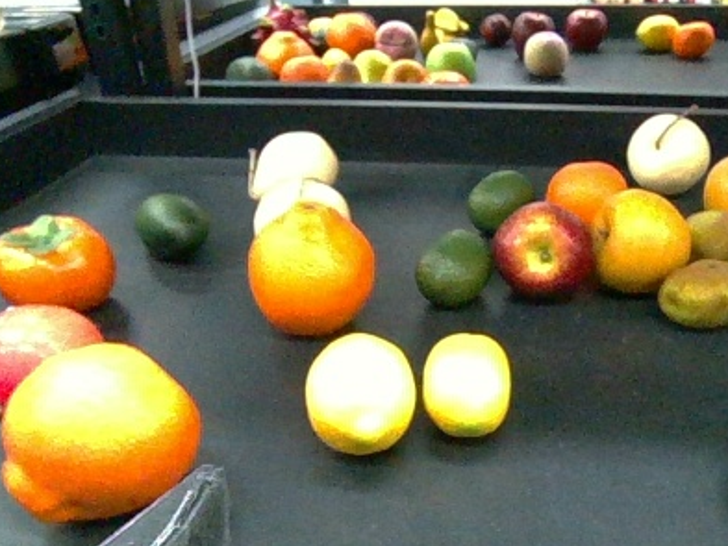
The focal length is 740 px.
Can you confirm the rounder yellow fruit lies to the right of the end effector?
Options: No | Yes
=> No
how far is the rounder yellow fruit in front of gripper along the direction its pointing
Options: 49 centimetres | 17 centimetres | 10 centimetres | 29 centimetres
=> 29 centimetres
Robot, is the lemon under 80 centimetres from your finger tips?
Options: No | Yes
=> Yes
